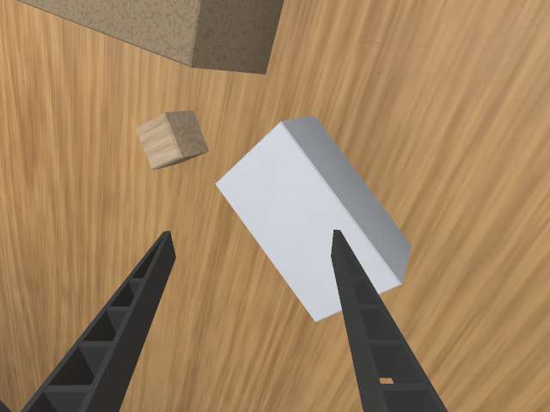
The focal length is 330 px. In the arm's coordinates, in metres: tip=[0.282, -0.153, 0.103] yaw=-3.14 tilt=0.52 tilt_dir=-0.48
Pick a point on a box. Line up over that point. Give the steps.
Box: pixel (306, 209)
Going straight down, the gripper lands at: (287, 217)
Gap right in the image ≈ 0.010 m
Gap up in the image ≈ 0.005 m
Image right, in the arm's axes = (cos(yaw), sin(yaw)) = (cos(-3.14), sin(-3.14)) = (-1.000, -0.002)
Image up, in the arm's axes = (-sin(yaw), cos(yaw)) = (0.002, -1.000)
Move = gap right · image right + gap up · image up = 0.010 · (-1.000, -0.002) + 0.005 · (0.002, -1.000) = (-0.010, -0.005) m
Goal = tip + move = (0.282, -0.153) + (-0.010, -0.005) = (0.272, -0.158) m
Distance to move = √((-0.010)² + (-0.005)²) = 0.011 m
Already lined up (within 0.02 m)? 0.011 < 0.02, so yes
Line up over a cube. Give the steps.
Cube: pixel (172, 138)
Going straight down, the gripper lands at: (287, 217)
Gap right in the image ≈ -0.085 m
Gap up in the image ≈ 0.032 m
Image right, in the arm's axes = (cos(yaw), sin(yaw)) = (cos(-3.14), sin(-3.14)) = (-1.000, -0.002)
Image up, in the arm's axes = (-sin(yaw), cos(yaw)) = (0.002, -1.000)
Move = gap right · image right + gap up · image up = -0.085 · (-1.000, -0.002) + 0.032 · (0.002, -1.000) = (0.085, -0.032) m
Goal = tip + move = (0.282, -0.153) + (0.085, -0.032) = (0.367, -0.185) m
Distance to move = √(0.085² + (-0.032)²) = 0.091 m
Already lined up (within 0.02 m)? 0.091 ≥ 0.02, so no
